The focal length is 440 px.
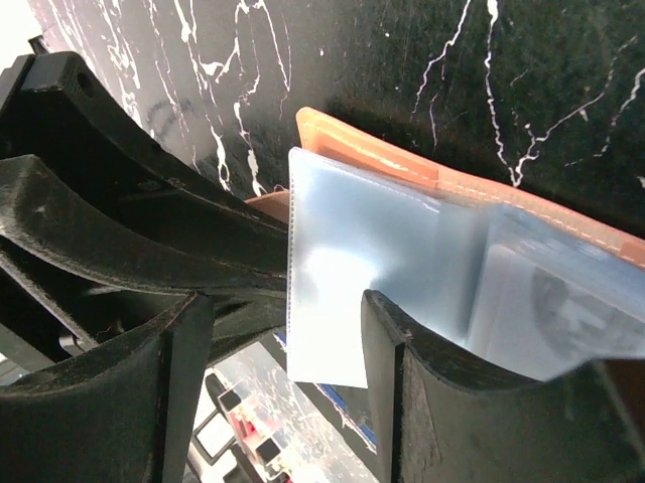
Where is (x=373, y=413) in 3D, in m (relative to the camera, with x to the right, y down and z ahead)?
(0.014, 0.048, 0.121)

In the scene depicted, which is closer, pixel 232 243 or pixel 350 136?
pixel 350 136

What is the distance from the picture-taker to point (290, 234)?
0.145 metres

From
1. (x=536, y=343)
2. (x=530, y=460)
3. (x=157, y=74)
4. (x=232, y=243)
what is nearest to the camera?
(x=530, y=460)

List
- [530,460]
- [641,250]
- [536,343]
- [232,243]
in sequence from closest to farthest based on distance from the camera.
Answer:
[530,460], [641,250], [536,343], [232,243]

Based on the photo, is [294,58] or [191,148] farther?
[191,148]

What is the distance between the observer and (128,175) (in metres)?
0.143

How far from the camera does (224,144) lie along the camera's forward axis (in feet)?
0.744

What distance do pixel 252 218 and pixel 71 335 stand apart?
0.073 m

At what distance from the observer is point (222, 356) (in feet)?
0.560

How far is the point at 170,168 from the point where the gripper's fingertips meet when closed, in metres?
0.060

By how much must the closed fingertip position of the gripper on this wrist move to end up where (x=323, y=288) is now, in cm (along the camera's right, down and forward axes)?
(1.3, -0.3, 0.4)

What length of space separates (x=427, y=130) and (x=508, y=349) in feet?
0.201

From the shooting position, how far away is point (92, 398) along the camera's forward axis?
6.2 centimetres

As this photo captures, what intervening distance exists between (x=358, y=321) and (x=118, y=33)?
241mm

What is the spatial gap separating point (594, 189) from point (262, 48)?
0.118 metres

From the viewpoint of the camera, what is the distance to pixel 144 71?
0.267 m

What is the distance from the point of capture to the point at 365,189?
0.419 ft

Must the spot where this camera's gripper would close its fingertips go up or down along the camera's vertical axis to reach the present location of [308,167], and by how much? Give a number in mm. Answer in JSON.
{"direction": "up", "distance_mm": 41}

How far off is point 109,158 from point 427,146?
0.098 m

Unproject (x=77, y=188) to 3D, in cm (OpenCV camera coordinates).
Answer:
(-8.1, -1.8, 14.1)

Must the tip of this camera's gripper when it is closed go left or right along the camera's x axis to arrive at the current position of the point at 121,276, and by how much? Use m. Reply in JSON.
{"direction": "left", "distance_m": 0.040}

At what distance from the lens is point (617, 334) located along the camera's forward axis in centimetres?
8.8

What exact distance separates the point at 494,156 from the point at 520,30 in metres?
0.028

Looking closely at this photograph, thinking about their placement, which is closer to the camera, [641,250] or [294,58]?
[641,250]

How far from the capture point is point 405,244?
0.132m

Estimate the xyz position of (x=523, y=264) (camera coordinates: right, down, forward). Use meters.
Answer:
(0.045, 0.005, 0.099)
